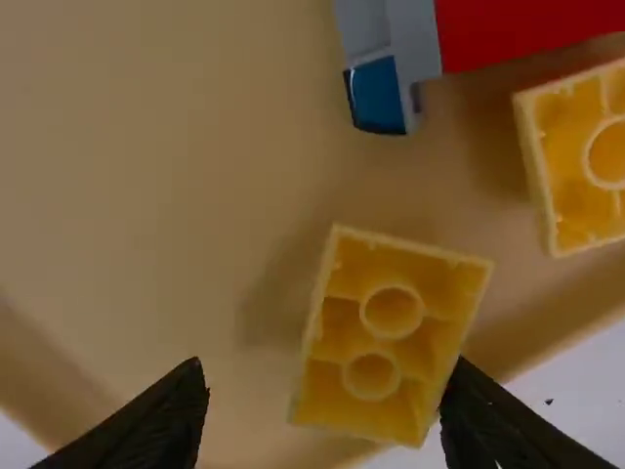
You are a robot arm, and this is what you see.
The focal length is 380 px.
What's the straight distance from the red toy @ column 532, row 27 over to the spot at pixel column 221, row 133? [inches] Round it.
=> 3 inches.
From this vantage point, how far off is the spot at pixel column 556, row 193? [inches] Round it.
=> 3 inches.
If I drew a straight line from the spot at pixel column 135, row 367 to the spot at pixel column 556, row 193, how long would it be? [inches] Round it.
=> 5 inches.
